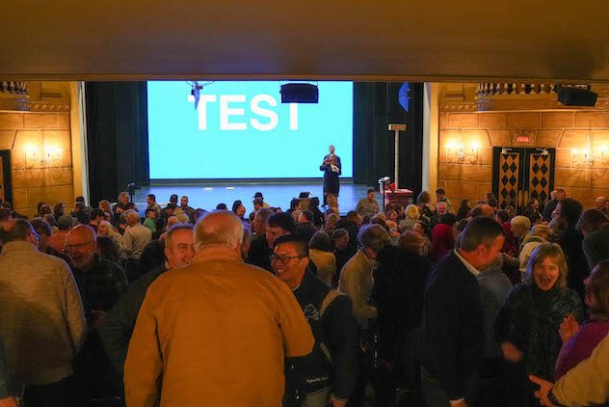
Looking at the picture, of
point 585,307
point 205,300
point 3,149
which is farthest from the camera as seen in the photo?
point 3,149

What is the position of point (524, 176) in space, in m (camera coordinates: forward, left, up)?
(13.75, -4.44, 0.53)

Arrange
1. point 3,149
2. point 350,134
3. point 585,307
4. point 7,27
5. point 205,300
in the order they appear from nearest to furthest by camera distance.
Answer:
point 205,300
point 7,27
point 585,307
point 3,149
point 350,134

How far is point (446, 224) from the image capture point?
6.92m

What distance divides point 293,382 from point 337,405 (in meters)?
0.22

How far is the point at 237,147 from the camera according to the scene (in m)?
20.2

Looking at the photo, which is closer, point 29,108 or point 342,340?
point 342,340

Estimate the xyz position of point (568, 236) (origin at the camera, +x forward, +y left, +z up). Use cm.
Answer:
(520, -201, -25)

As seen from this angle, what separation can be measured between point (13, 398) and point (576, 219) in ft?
14.7

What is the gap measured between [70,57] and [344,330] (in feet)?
9.48

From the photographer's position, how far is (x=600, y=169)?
12790 mm

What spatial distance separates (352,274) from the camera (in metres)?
4.41

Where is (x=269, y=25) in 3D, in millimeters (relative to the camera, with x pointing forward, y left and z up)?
(3562, 183, 927)

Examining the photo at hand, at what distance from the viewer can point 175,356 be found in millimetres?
2124

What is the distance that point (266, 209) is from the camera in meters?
6.04

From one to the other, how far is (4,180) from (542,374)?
12.3 meters

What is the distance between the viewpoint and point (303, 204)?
973 centimetres

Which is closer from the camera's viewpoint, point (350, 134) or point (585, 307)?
point (585, 307)

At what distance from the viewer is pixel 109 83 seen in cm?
1680

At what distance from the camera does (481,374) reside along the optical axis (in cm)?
372

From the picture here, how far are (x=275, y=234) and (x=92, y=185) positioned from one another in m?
11.1

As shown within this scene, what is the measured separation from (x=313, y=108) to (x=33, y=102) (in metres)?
8.77

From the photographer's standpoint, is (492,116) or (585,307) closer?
(585,307)
